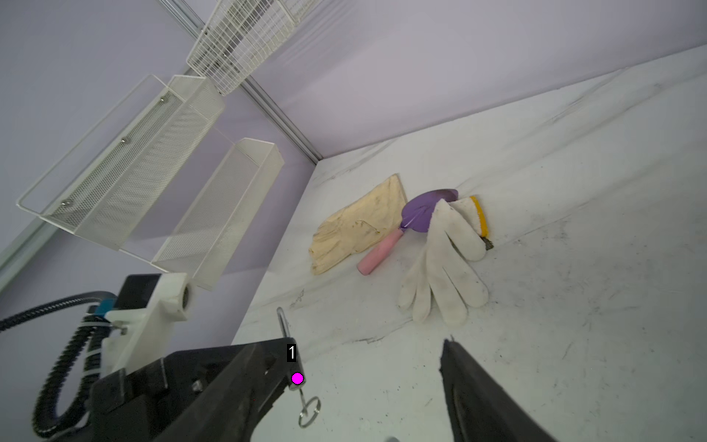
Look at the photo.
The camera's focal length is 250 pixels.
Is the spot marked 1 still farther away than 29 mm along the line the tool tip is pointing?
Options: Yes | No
Yes
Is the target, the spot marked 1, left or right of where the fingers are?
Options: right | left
left
